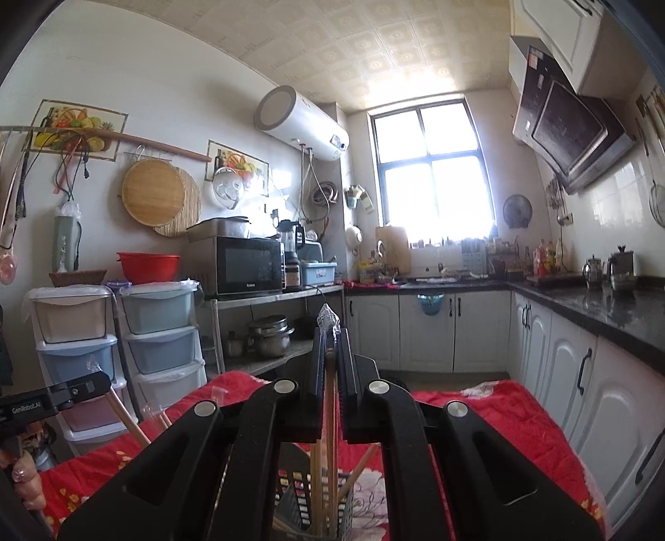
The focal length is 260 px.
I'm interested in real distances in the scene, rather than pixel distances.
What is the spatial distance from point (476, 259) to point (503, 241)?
0.991ft

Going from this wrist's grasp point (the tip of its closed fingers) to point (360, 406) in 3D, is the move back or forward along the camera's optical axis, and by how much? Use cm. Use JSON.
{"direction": "back", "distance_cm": 5.5}

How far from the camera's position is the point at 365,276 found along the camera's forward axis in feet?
7.760

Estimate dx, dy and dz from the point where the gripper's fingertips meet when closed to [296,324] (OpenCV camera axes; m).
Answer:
(-0.256, 0.346, 1.787)

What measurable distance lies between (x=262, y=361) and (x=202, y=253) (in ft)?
2.083

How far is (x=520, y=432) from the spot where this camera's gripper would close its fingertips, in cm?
42.1

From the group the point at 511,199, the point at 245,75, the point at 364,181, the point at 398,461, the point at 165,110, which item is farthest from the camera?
the point at 364,181

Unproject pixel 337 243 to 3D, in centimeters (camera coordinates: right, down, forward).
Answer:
(6.7, -28.0, 230.6)

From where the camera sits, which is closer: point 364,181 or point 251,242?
point 251,242

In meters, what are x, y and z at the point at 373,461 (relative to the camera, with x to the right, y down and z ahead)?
(0.066, 0.291, 0.315)

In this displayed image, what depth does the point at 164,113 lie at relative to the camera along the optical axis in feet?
3.391

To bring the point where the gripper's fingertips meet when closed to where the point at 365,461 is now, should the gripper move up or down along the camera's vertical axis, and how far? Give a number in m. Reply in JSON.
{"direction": "down", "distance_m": 0.108}

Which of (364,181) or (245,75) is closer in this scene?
(245,75)

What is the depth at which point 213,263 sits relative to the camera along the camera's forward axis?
1.029 m

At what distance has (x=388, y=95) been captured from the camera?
2194mm

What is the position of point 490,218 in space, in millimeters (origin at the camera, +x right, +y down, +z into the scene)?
(1468, -509, 1972)

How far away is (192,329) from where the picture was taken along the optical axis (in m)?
0.907

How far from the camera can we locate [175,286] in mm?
831

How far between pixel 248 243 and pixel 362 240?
4.879 feet

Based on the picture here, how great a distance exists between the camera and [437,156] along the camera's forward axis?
2.218 meters

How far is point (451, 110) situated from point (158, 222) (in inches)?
112.10

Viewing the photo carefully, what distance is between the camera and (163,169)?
3.473ft

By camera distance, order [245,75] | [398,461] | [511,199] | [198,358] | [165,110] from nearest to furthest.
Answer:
[398,461]
[198,358]
[165,110]
[245,75]
[511,199]

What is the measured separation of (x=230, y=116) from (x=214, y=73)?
419 mm

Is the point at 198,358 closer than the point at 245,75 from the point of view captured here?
Yes

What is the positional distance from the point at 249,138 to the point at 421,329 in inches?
74.64

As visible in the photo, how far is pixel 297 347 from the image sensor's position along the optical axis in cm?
152.1
